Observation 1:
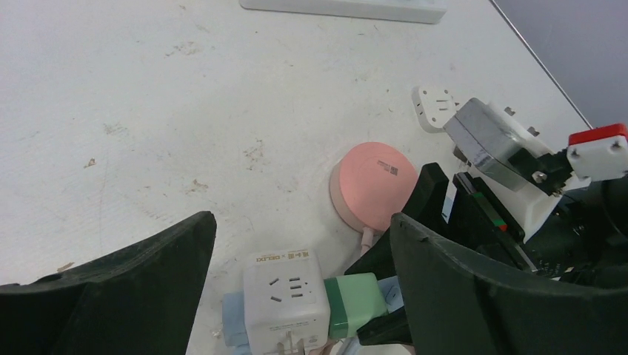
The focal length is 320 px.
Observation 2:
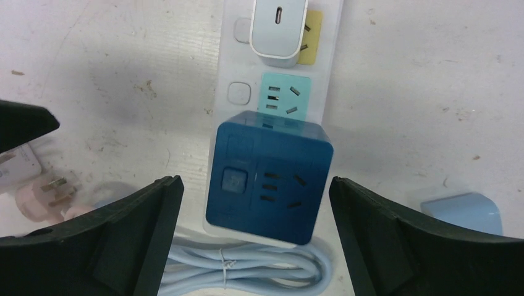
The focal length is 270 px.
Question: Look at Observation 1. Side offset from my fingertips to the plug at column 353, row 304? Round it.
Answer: 4 cm right

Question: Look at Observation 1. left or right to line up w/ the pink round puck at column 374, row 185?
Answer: right

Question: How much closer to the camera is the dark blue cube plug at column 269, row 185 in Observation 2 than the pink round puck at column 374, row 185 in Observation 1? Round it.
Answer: 21 cm

